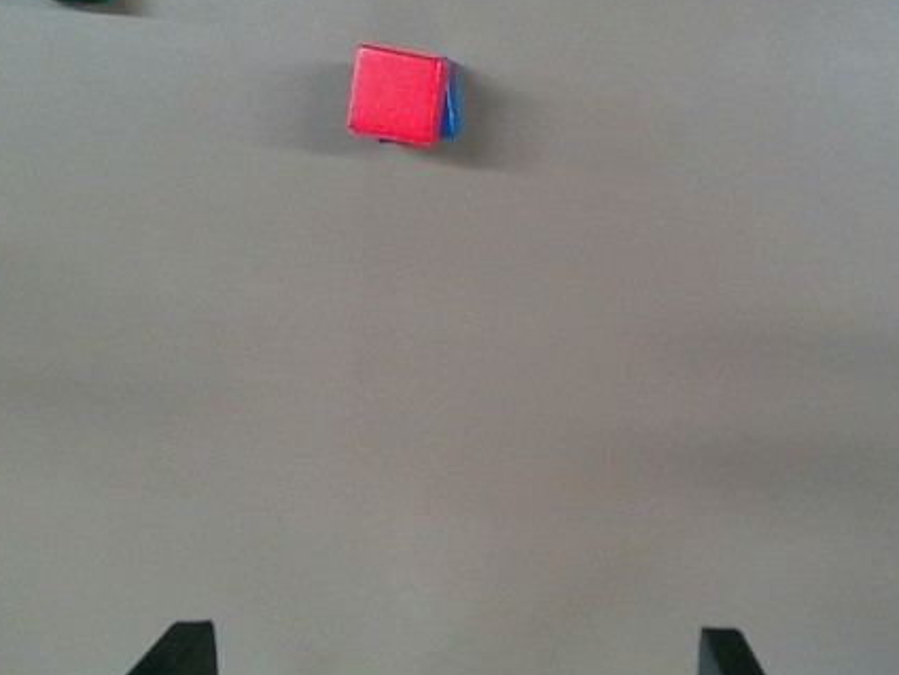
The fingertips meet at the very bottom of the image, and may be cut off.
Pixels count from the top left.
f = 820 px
Looking at the wrist camera feed, what's the up/down separation between the red block at (399,85) and the gripper's pointing line in metres?

Up: 0.17 m

Left of the end effector or right of it, where's the red block at (399,85)?

Left

how far till the fingertips are even with the red block at (399,85)
Report lengths in metres.

0.33 m

